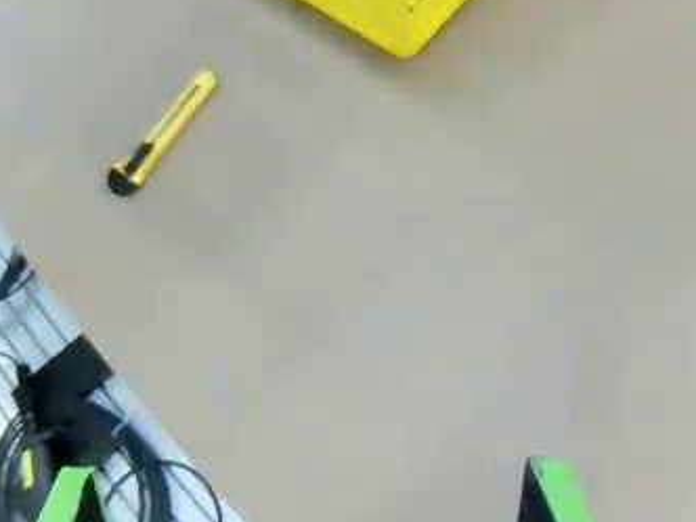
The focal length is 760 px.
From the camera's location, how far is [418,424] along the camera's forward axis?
1.919 ft

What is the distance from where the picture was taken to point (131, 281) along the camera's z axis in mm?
740

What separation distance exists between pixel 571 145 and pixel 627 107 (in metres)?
0.056

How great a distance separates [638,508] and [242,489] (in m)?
0.323

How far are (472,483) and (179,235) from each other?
368 millimetres

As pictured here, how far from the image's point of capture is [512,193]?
1.979 feet

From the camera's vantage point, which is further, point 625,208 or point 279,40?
point 279,40

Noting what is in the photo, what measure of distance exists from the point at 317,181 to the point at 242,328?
0.483 feet

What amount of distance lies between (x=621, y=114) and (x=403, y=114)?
19.1 centimetres

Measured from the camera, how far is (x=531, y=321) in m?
0.569

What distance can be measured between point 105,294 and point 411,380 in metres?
0.338

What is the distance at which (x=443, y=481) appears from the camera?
1.848ft

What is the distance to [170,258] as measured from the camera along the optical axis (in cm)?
72.8

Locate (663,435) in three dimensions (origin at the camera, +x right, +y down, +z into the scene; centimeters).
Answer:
(22.5, 12.4, 50.5)

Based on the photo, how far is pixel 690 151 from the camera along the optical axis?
1.799ft

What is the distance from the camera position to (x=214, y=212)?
0.721 metres

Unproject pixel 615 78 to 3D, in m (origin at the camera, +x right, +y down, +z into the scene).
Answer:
(0.220, -0.148, 0.589)

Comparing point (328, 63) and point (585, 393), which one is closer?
point (585, 393)

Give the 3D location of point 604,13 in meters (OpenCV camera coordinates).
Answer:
(0.221, -0.209, 0.606)

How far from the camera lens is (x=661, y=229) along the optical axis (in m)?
0.545
